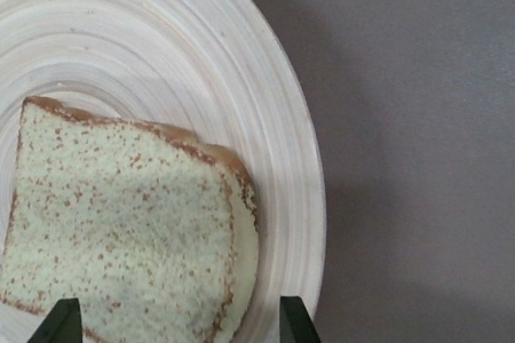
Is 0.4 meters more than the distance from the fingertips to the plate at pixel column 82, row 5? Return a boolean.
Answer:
true
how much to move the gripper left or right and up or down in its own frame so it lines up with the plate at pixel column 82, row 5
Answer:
left 0.054 meters; up 0.128 meters
